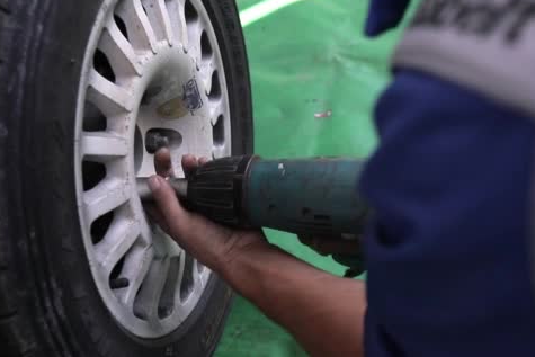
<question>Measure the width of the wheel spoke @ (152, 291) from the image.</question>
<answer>21 mm</answer>
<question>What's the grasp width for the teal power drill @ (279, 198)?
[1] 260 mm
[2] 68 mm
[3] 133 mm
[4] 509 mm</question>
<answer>2</answer>
